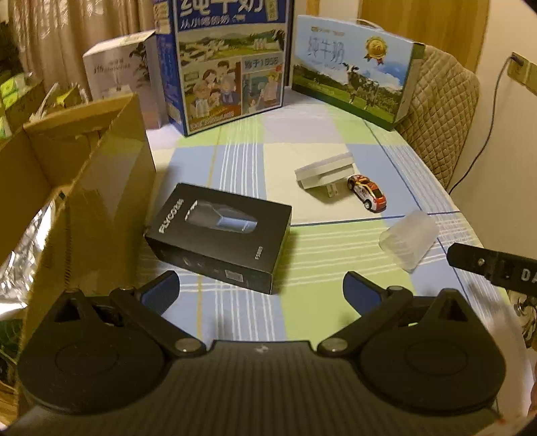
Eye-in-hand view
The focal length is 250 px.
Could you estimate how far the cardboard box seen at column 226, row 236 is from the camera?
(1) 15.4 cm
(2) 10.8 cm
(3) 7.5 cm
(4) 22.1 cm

4

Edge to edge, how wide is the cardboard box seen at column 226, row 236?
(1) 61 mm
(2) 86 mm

2

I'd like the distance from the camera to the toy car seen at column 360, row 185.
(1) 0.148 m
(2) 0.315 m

2

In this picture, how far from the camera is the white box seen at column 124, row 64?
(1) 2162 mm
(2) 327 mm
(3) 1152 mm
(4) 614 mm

2

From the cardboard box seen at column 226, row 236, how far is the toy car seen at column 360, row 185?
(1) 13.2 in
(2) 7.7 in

2

